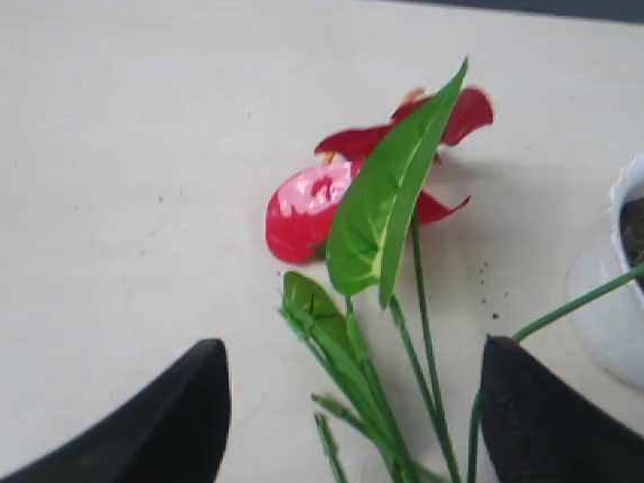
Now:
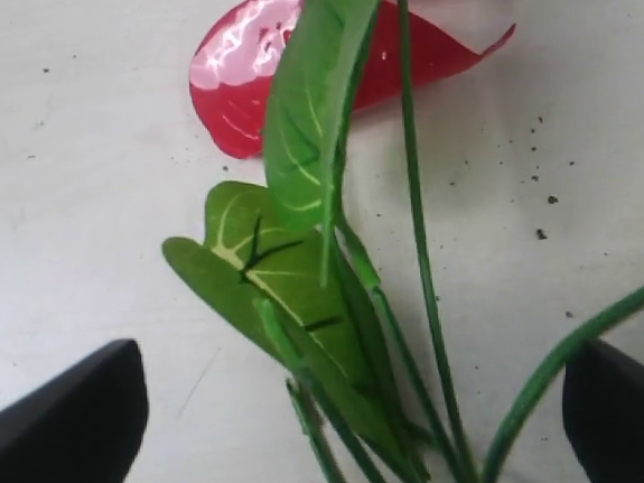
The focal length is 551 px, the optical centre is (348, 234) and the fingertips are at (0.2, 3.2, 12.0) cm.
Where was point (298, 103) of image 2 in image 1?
[359, 218]
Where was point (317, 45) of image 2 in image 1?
[374, 188]
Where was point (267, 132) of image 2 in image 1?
[331, 236]
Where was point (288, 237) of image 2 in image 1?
[330, 309]
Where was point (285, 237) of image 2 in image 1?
[328, 309]
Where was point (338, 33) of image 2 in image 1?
[390, 183]
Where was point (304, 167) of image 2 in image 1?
[361, 254]
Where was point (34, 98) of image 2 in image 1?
[149, 216]
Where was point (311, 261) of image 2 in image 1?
[343, 327]
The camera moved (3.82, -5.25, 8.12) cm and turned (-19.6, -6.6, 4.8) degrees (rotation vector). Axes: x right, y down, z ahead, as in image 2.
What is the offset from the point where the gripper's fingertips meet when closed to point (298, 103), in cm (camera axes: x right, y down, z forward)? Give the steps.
Match in image 1: (359, 218)
Lens distortion: small
Without the rotation = (359, 218) rotated by (19.6, 6.6, -4.8) degrees = (417, 15)
Parallax in x = 417 - 298 = 119 px
Pixels from centre = 417 - 348 = 69 px
Depth = (focal length * move right - pixels from centre * move ahead) / parallax = (551 * 3.82 - 69 * 8.12) / 119 = (2104.82 - 560.28) / 119 = 1544.54 / 119 = 13.0 cm
Right of the camera = (x - centre x) * depth / focal length = (298 - 348) * 13.0 / 551 = -1.2 cm
Down from the camera = (y - centre y) * depth / focal length = (103 - 234) * 13.0 / 551 = -3.1 cm
From the fingertips = (right, down, depth) - fingertips = (-1.2, -3.1, 13.0) - (0.2, 3.2, 12.0) = (-1.4, -6.3, 1.0) cm
Between the fingers? no
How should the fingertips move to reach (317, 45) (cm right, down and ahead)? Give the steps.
Match in image 1: (374, 188)
Lens distortion: small
Without the rotation = (374, 188) rotated by (19.6, 6.6, -4.8) degrees = (431, -23)
Parallax in x = 431 - 317 = 114 px
Pixels from centre = 431 - 348 = 83 px
Depth = (focal length * move right - pixels from centre * move ahead) / parallax = (551 * 3.82 - 83 * 8.12) / 114 = (2104.82 - 673.96) / 114 = 1430.86 / 114 = 12.6 cm
Right of the camera = (x - centre x) * depth / focal length = (317 - 348) * 12.6 / 551 = -0.7 cm
Down from the camera = (y - centre y) * depth / focal length = (45 - 234) * 12.6 / 551 = -4.3 cm
From the fingertips = (right, down, depth) - fingertips = (-0.7, -4.3, 12.6) - (0.2, 3.2, 12.0) = (-0.9, -7.5, 0.6) cm
Between the fingers? no
